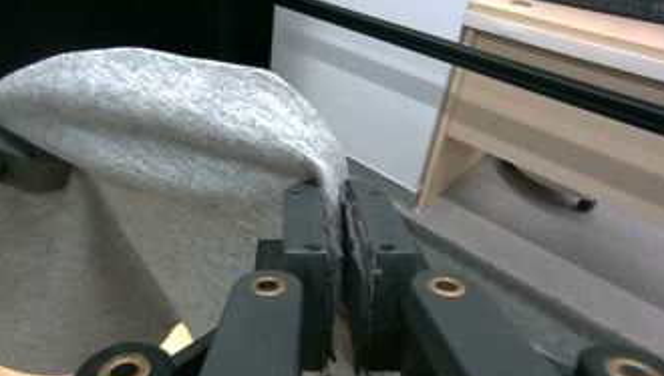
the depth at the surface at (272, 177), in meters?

0.11

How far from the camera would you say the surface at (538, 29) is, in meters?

1.13

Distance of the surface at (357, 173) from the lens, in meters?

1.74

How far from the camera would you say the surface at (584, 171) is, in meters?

1.24

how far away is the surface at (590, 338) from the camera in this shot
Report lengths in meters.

1.25

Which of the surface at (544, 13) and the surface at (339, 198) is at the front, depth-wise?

surface at (339, 198)

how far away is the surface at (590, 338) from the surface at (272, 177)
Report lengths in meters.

1.41

